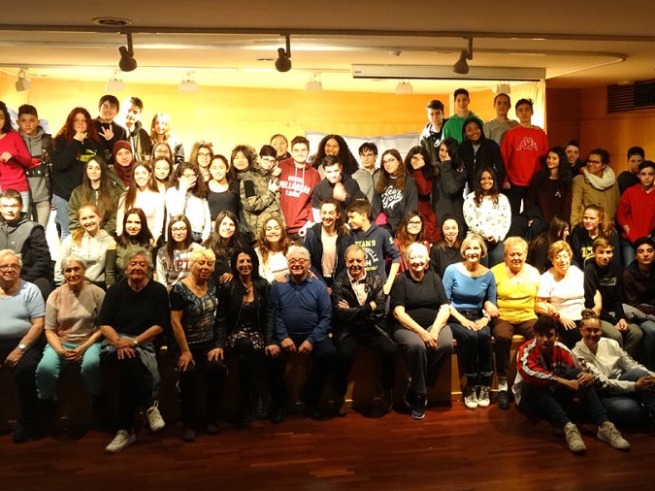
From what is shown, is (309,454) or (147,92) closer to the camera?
(309,454)

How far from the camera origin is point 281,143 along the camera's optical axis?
719 cm

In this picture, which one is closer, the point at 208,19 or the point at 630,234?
the point at 208,19

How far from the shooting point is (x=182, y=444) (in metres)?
4.94

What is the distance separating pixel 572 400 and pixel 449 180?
7.78ft

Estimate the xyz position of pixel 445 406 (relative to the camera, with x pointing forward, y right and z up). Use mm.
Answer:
(5769, 929, -1262)

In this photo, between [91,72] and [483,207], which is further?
[91,72]

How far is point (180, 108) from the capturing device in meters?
9.41

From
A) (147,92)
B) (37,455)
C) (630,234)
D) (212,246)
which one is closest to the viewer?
(37,455)

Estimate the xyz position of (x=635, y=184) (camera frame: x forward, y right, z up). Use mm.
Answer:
(7274, 3021, 596)

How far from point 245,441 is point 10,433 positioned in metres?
1.67

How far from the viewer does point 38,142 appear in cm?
638

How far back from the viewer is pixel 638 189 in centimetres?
692

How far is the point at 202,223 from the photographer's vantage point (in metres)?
6.23

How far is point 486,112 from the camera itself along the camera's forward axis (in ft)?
34.0

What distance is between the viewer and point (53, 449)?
15.9ft

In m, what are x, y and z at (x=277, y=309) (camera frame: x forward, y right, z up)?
(5.46, -0.38, -0.48)

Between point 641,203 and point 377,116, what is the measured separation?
14.2 ft

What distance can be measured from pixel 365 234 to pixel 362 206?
0.77 feet

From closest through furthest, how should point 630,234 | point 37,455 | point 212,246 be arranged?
point 37,455 → point 212,246 → point 630,234

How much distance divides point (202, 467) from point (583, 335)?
2.82 m

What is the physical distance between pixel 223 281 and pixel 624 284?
3369mm

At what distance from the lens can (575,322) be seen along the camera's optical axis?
5946mm
